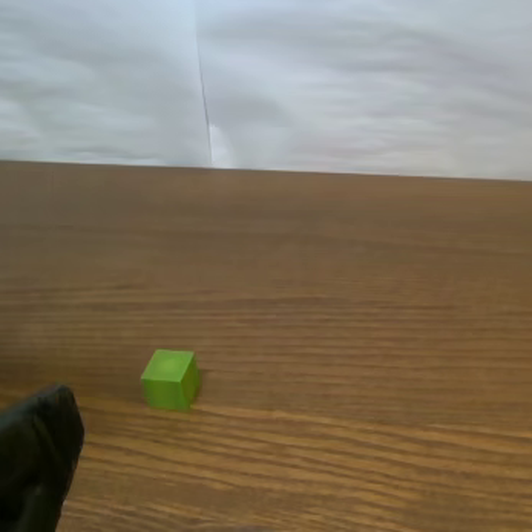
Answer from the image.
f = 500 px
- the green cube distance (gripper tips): 229 mm
